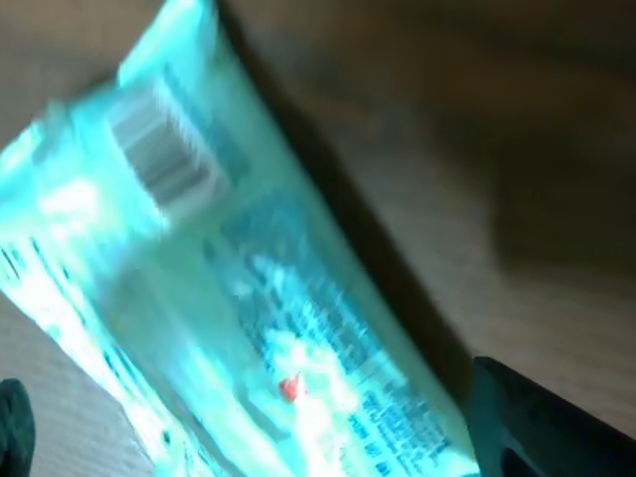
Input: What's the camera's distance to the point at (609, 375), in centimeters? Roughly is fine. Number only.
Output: 13
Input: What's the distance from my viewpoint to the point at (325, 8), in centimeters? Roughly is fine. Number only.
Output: 11
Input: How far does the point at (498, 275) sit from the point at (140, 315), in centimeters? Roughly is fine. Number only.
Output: 8
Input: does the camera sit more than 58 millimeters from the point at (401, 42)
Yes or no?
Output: yes
